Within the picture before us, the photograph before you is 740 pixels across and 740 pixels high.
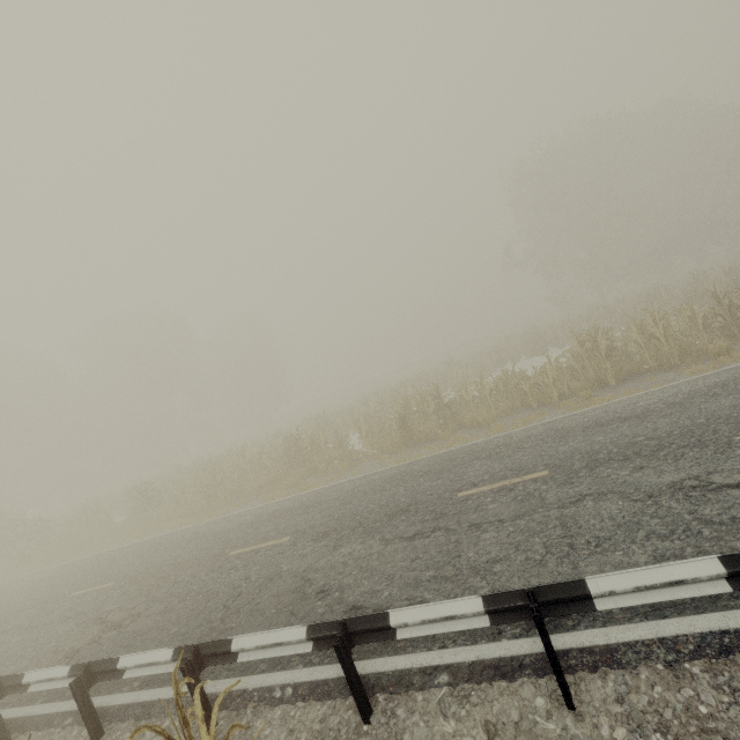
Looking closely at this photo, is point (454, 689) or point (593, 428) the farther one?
point (593, 428)

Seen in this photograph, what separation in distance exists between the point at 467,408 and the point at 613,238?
28098 millimetres

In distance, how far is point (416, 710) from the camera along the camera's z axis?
3.69m

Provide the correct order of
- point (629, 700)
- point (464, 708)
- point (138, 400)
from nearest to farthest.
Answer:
point (629, 700) < point (464, 708) < point (138, 400)

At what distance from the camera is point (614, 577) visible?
3.26 metres

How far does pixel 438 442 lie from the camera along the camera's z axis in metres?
12.9

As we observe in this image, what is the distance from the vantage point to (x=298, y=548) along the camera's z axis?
790 centimetres

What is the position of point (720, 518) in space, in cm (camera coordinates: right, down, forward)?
(412, 174, 434)

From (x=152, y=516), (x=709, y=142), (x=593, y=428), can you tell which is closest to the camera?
(x=593, y=428)

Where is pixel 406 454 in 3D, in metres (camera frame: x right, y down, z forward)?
(1.26, 2.95, 12.84)

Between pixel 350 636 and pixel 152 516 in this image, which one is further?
pixel 152 516

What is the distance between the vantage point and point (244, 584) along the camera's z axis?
726 cm

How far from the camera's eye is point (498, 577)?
15.8ft

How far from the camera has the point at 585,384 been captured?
1205cm

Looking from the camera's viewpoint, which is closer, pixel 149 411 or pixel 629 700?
pixel 629 700

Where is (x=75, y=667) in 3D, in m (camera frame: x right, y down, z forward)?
(-4.22, 4.27, 5.31)

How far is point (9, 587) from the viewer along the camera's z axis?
1490cm
